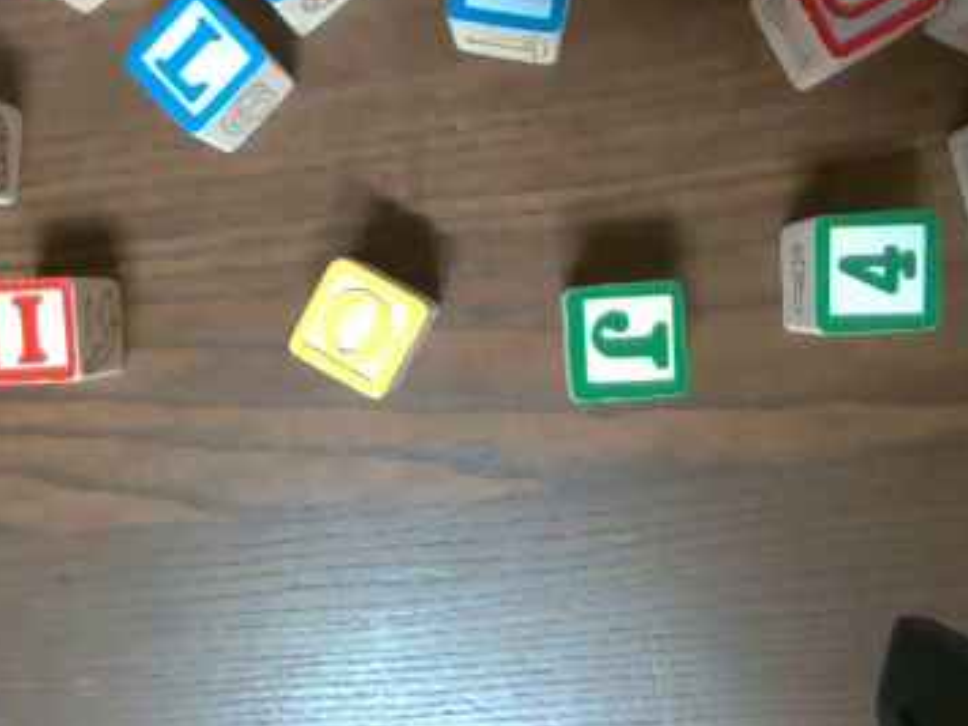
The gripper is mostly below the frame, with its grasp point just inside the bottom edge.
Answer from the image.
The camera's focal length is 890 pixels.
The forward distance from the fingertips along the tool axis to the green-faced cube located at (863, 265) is 144 millimeters.
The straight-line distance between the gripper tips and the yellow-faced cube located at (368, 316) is 155 millimeters.
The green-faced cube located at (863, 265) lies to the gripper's right.
